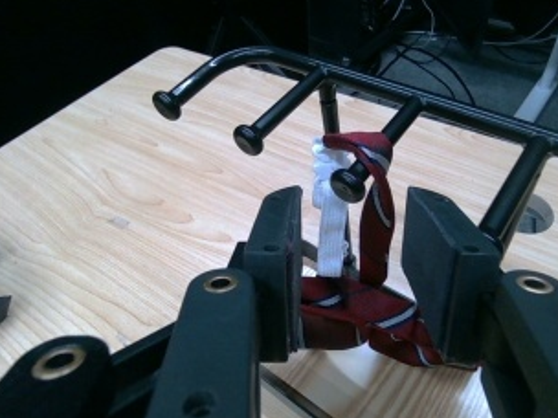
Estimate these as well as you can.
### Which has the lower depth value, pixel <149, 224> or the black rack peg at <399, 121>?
The black rack peg at <399, 121>.

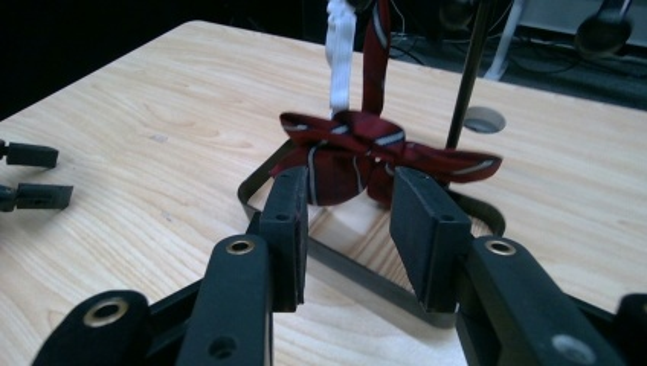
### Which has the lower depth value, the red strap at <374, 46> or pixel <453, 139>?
The red strap at <374, 46>.

